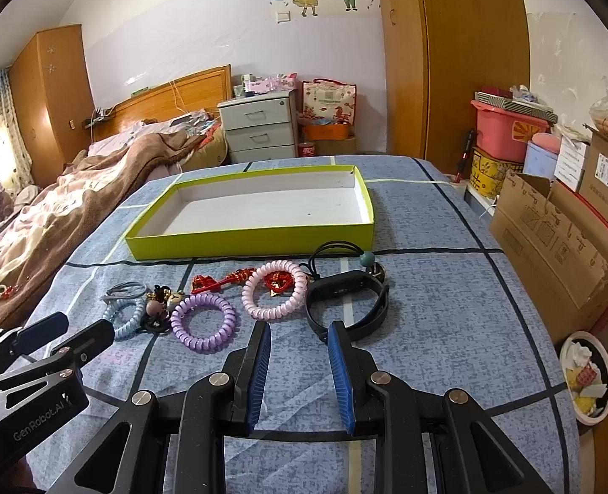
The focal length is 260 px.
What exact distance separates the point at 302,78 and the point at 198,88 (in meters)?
0.724

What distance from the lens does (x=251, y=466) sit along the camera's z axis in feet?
0.339

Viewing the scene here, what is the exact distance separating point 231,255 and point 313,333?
12.1 cm

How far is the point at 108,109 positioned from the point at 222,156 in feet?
4.603

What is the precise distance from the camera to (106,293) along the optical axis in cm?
20.7

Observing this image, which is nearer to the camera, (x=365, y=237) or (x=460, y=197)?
(x=365, y=237)

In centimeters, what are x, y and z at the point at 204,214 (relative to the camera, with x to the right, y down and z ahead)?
(-13.4, -4.5, 33.2)

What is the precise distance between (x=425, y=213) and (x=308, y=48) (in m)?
1.684

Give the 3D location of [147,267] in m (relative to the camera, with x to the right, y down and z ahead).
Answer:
(-0.177, 0.020, 0.255)

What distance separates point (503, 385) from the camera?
11.9cm

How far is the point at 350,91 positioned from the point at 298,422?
5.593ft

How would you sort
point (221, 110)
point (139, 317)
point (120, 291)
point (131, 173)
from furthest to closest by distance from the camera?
point (221, 110), point (131, 173), point (120, 291), point (139, 317)

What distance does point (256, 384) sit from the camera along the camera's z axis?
76 millimetres

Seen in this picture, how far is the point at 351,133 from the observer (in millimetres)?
1599

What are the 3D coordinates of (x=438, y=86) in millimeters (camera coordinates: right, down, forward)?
(534, -650, 790)

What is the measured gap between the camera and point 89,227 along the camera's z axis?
0.526 m

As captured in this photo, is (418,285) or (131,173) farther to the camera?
(131,173)

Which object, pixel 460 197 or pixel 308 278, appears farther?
pixel 460 197

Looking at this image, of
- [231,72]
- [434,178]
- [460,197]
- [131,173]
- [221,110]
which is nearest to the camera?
[460,197]

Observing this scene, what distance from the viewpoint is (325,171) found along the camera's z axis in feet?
1.137

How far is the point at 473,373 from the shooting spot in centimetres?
13.3

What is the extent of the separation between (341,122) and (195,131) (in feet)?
2.968

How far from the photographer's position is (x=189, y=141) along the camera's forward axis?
1215 mm
